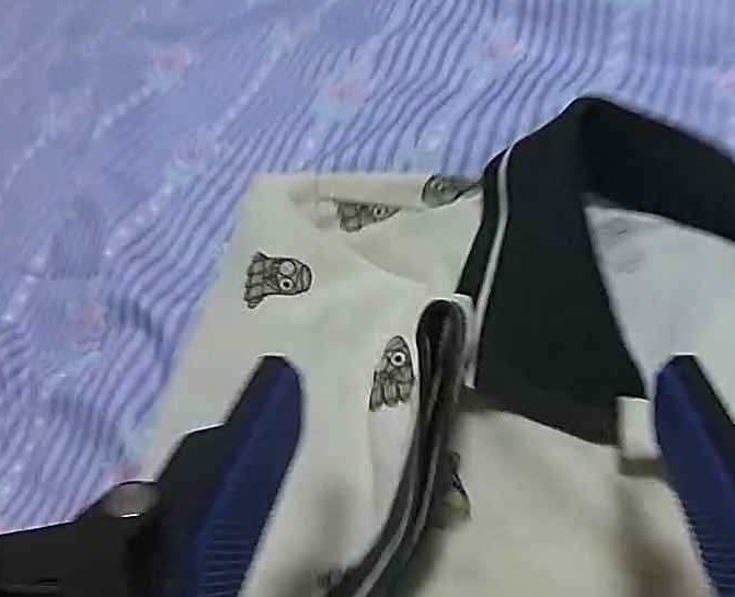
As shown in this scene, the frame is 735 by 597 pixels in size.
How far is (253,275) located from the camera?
0.694ft

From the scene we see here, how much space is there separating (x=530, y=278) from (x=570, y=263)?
12 mm

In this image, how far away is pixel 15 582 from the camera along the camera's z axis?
2.85 inches

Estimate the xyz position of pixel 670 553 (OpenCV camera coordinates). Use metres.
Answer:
(0.071, 0.066, 0.147)

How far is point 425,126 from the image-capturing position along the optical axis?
0.821 ft

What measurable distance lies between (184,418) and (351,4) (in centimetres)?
22.8

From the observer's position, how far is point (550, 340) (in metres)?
0.178

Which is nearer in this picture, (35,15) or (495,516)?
(495,516)

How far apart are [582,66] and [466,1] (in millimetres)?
79

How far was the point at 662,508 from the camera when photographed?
154mm

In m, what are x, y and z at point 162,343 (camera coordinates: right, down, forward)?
(-0.069, 0.017, 0.222)

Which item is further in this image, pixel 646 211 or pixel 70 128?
pixel 70 128

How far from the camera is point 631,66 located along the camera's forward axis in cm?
24.2

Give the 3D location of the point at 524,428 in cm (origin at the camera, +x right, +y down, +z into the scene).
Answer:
(4.1, 3.6, 17.6)

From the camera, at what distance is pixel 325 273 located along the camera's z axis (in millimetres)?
207

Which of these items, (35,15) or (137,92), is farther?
(35,15)

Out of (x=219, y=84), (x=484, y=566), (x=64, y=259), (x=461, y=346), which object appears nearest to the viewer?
(x=484, y=566)

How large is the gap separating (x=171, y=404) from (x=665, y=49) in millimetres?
227

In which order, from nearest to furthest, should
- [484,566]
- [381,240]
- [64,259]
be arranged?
[484,566] < [381,240] < [64,259]

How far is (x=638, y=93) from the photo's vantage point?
234 millimetres

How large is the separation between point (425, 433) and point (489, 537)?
32 millimetres

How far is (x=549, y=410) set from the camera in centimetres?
17.2

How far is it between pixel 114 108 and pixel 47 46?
0.133 meters
